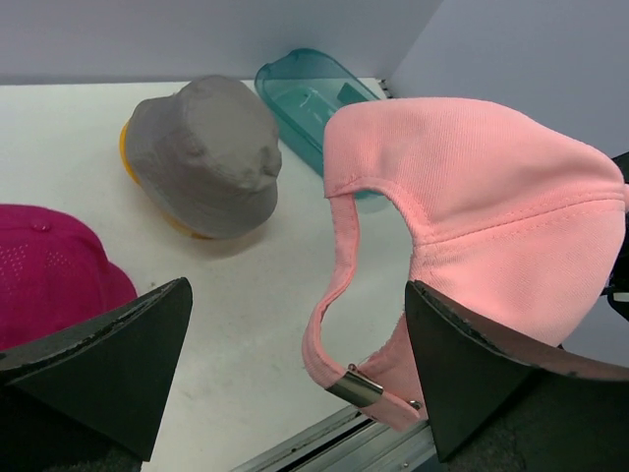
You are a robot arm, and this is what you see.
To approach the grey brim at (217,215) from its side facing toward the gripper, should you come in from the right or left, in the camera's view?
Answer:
right
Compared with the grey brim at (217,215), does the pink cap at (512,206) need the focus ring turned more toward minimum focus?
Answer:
yes
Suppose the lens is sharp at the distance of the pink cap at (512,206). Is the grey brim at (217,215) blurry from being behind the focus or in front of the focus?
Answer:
behind the focus
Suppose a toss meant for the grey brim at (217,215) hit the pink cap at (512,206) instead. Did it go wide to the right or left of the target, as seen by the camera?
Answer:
right
